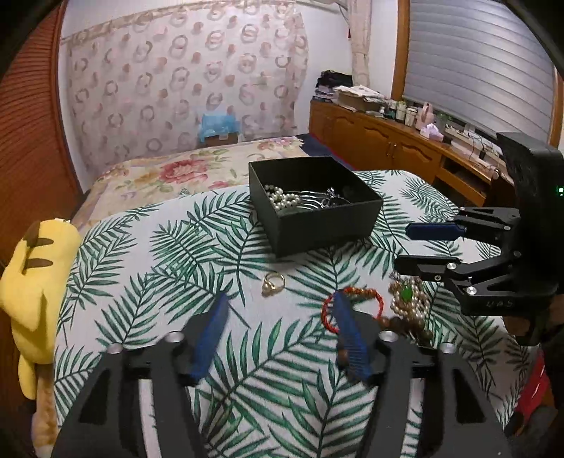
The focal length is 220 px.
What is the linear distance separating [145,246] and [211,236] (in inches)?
3.45

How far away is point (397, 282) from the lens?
0.642ft

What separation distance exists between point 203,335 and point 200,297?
0.118m

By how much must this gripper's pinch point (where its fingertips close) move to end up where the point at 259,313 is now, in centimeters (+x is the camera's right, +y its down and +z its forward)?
(-1.9, 3.0, 5.1)

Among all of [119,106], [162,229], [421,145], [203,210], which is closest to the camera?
[162,229]

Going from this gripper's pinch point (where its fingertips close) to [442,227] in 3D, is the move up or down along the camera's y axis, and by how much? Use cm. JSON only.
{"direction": "up", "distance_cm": 4.7}

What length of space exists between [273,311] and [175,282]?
0.338 feet

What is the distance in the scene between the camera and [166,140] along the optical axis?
164.5 centimetres

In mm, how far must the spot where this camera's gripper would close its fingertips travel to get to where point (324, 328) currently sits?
70

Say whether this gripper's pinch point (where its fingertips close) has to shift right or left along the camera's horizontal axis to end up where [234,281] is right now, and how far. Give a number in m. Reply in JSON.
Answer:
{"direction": "left", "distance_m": 0.045}

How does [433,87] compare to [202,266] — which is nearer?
[202,266]

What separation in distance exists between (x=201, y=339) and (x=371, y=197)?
0.767 ft

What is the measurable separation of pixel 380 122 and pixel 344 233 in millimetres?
1525

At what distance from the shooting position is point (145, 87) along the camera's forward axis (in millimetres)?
1226

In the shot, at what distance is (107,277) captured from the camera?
0.622 ft

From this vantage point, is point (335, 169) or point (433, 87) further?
point (433, 87)

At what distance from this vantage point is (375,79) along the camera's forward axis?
5.021 ft

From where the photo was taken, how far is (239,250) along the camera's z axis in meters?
0.235

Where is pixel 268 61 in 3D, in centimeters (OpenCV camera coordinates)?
(-12.9, -166.1, 150.6)

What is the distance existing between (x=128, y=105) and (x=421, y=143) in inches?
90.36

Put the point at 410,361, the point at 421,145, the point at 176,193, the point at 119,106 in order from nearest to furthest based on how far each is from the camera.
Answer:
the point at 410,361, the point at 176,193, the point at 421,145, the point at 119,106

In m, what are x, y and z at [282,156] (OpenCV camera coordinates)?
(0.003, -0.480, 1.182)

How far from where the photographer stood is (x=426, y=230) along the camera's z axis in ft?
0.573

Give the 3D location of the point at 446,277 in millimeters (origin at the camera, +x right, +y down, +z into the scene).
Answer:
(114, 26, 117)

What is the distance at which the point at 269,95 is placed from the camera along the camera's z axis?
1.753 m

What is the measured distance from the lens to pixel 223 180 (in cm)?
93.0

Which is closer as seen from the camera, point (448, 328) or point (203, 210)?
point (448, 328)
